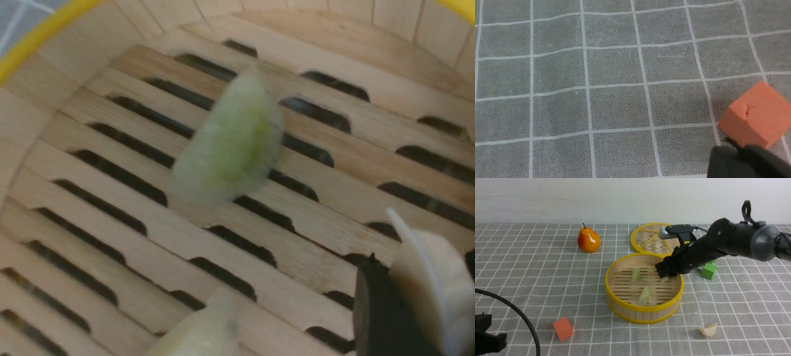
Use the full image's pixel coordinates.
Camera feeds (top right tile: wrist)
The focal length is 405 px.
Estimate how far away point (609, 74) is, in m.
0.34
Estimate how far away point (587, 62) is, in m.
0.35
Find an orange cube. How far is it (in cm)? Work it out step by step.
Location: (758, 119)
Edge pixels: (736, 141), (779, 94)
Size in the image = √((779 - 736)² + (141 - 94)²) = 64 px
Actual size ≈ 4.4 cm
Distance from the camera = focal length · actual size / size in the image = 405 · 4.4 / 64 = 27.8 cm
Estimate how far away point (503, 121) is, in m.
0.32
